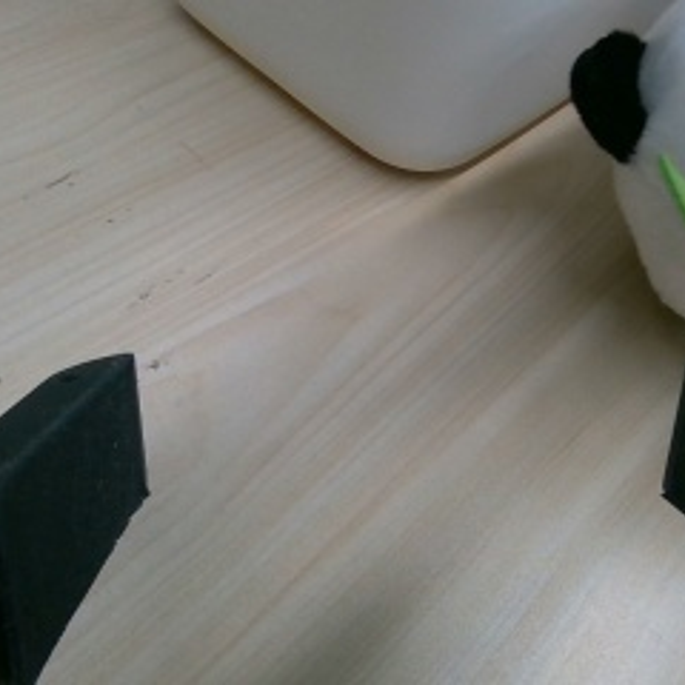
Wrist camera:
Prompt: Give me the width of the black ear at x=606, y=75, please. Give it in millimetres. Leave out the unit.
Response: 18

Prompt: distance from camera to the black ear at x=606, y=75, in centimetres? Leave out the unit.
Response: 16.5

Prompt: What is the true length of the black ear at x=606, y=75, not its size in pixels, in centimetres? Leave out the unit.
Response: 3.1

